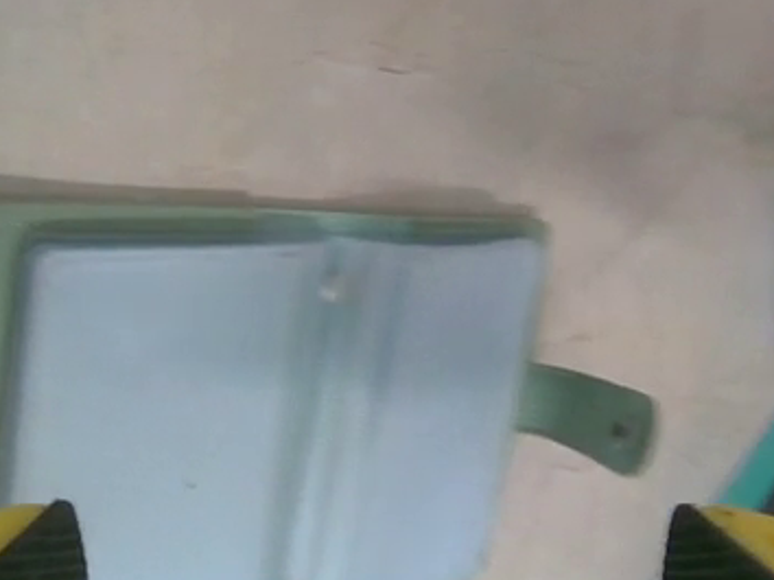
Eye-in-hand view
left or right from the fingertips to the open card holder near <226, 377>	left
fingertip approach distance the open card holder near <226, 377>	6.5 centimeters
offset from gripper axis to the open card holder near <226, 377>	left 2.7 centimeters and down 2.4 centimeters
